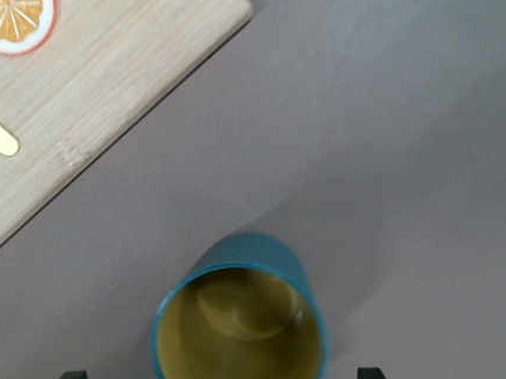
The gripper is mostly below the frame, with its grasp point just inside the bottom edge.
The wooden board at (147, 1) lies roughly 8.6 in from the fingertips.
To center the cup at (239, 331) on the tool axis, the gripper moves 0.1 in right and 1.3 in down.
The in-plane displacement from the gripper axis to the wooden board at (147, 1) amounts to 2.0 in left and 6.7 in up.
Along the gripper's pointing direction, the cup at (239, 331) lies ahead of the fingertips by 5.3 in.
